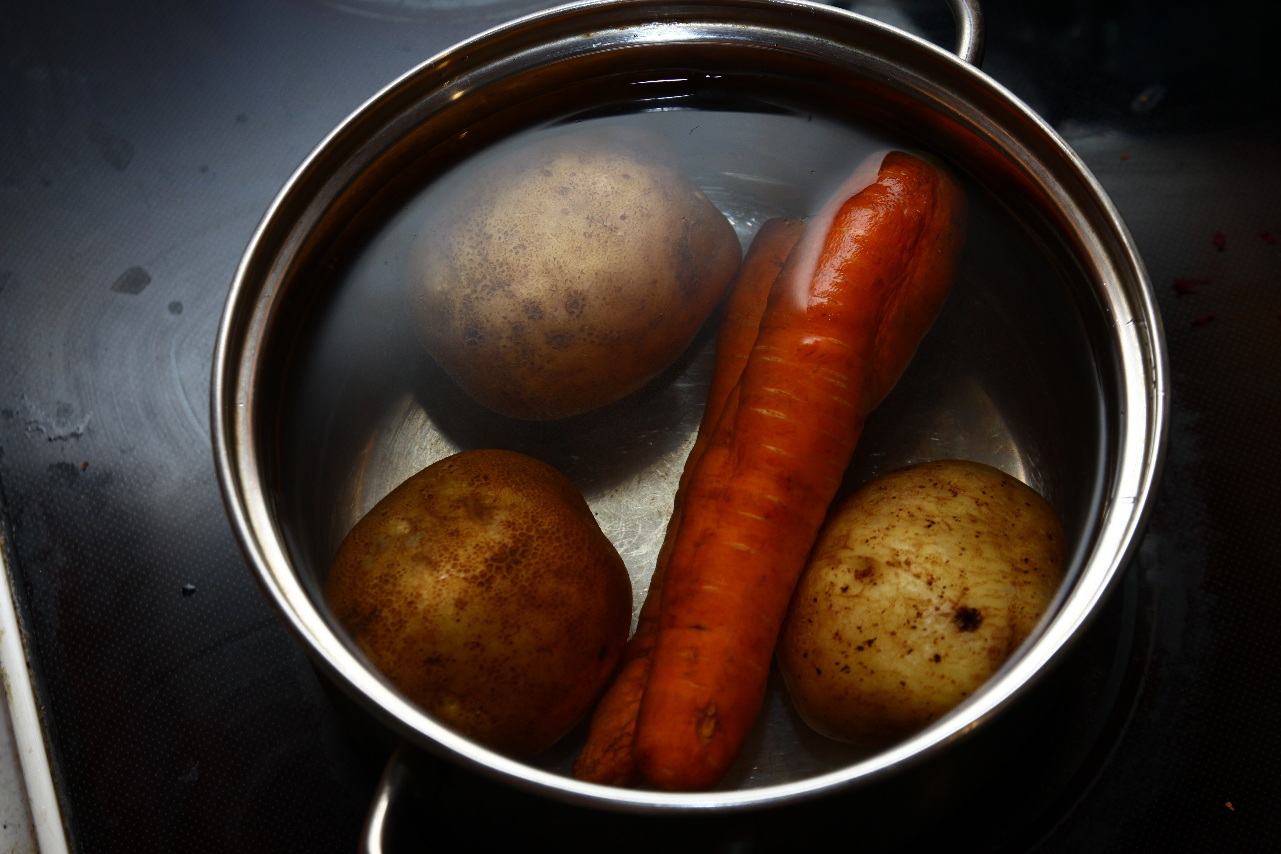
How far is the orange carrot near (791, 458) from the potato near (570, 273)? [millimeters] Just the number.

73

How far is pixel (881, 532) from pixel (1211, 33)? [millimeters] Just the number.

213

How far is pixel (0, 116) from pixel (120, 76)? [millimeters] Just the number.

38

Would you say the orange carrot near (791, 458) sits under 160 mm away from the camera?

No

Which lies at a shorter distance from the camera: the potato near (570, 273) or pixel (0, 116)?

potato near (570, 273)

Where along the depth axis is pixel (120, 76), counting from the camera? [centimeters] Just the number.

34.9

